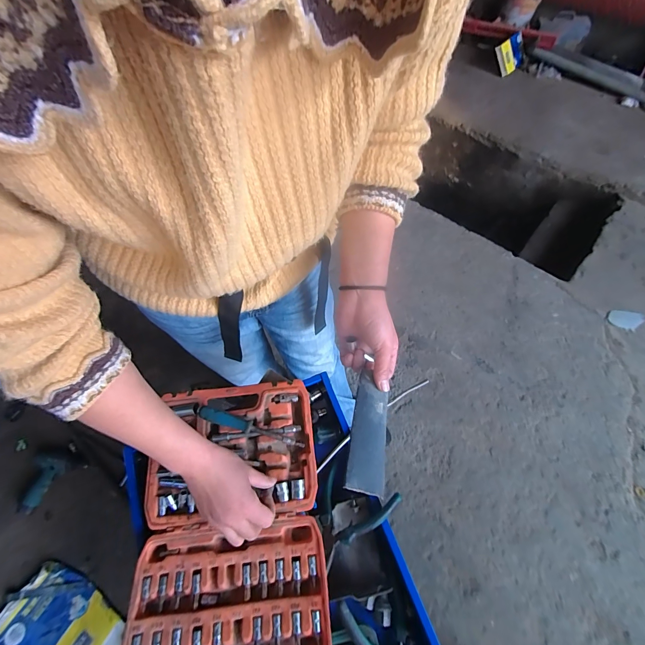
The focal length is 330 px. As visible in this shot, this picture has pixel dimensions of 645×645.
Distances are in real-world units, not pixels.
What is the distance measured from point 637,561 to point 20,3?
5.461ft

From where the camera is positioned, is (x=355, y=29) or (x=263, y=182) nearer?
(x=355, y=29)

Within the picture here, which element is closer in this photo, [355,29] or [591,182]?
[355,29]

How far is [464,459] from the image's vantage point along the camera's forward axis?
1145 millimetres

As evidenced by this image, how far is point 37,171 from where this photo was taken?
18.3 centimetres

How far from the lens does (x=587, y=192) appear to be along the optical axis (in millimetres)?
1799

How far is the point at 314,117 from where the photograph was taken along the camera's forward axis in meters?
0.218

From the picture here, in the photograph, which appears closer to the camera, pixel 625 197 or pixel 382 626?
pixel 382 626

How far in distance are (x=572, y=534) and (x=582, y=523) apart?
56 mm

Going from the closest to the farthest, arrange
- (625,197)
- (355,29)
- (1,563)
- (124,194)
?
(355,29) < (124,194) < (1,563) < (625,197)

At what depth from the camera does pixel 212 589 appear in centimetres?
41.5

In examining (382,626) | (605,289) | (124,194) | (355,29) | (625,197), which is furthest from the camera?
(625,197)

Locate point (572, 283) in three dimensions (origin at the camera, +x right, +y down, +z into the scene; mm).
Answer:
(1177, -182, 1531)

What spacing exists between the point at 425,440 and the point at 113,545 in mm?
1063

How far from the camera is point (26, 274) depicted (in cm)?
23.9

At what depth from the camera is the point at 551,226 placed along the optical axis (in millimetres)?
1868

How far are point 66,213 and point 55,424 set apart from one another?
1298mm

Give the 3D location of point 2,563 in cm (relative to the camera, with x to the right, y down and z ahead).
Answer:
(-94.7, 71.2, 96.2)

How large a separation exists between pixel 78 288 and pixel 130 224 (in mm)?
109

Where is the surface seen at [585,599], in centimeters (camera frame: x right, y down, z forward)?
(78.8, 83.0, 97.4)

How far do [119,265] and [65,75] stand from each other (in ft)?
0.827

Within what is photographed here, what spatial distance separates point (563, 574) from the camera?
100.1 centimetres

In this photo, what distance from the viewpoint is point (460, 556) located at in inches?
39.89
